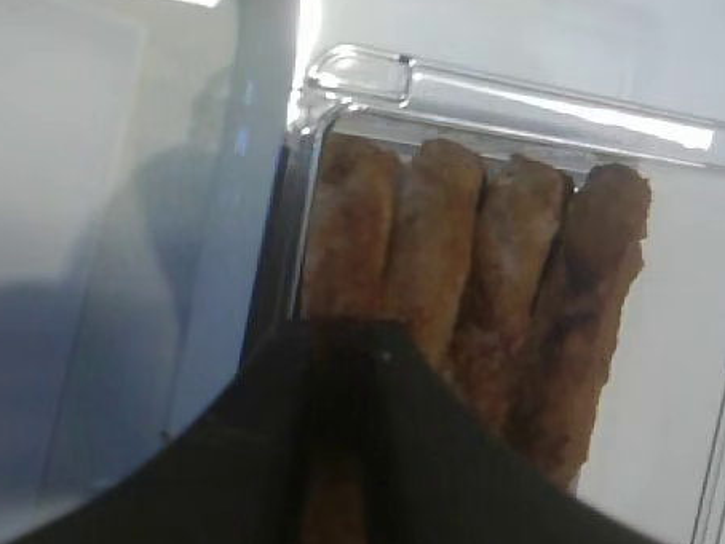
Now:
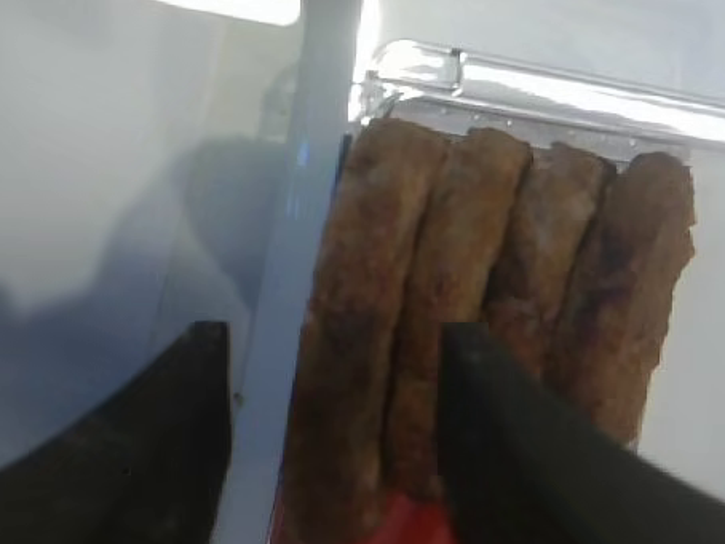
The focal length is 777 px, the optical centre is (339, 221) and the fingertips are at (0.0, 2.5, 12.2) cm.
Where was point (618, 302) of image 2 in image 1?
[586, 329]
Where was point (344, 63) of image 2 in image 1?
[281, 69]
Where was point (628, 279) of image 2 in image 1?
[595, 304]
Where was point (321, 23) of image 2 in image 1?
[256, 26]
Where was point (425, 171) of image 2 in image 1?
[388, 193]
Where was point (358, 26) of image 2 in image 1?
[296, 29]
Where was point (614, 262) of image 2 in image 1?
[579, 286]
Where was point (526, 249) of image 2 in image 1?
[490, 274]
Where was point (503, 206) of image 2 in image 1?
[469, 228]
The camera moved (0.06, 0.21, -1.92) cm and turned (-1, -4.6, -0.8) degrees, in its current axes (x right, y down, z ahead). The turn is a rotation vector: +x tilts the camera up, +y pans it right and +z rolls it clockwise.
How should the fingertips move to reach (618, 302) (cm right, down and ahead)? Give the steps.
Match in image 1: (586, 329)
Lens distortion: small
Without the rotation = (586, 329) rotated by (1, 4.6, 0.8) degrees = (654, 322)
Parallax in x = 654 - 618 = 36 px
Pixels from centre = 654 - 339 = 315 px
Depth = (focal length × move right - pixels from centre × move ahead) / parallax = (777 × 0.06 - 315 × (-1.92)) / 36 = (46.62 - (-604.8)) / 36 = 651.42 / 36 = 18.1 cm
Right of the camera = (x - centre x) × depth / focal length = (618 - 339) × 18.1 / 777 = 6.5 cm
Down from the camera = (y - centre y) × depth / focal length = (302 - 221) × 18.1 / 777 = 1.9 cm
From the fingertips = (right, down, depth) - fingertips = (6.5, 1.9, 18.1) - (0.0, 2.5, 12.2) = (6.5, -0.6, 5.9) cm
Would closing now pinch that exact spot? no
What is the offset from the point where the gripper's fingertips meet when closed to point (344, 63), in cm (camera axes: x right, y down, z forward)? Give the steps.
Match in image 1: (281, 69)
Lens distortion: small
Without the rotation = (281, 69) rotated by (1, 4.6, 0.8) degrees = (346, 55)
Parallax in y = 55 - 63 = -8 px, too small to triangulate
Estimated depth ≈ 19.9 cm
Right of the camera = (x - centre x) × depth / focal length = (344 - 339) × 19.9 / 777 = 0.1 cm
Down from the camera = (y - centre y) × depth / focal length = (63 - 221) × 19.9 / 777 = -4.0 cm
From the fingertips = (right, down, depth) - fingertips = (0.1, -4.0, 19.9) - (0.0, 2.5, 12.2) = (0.1, -6.5, 7.7) cm
Would closing now pinch that exact spot? no
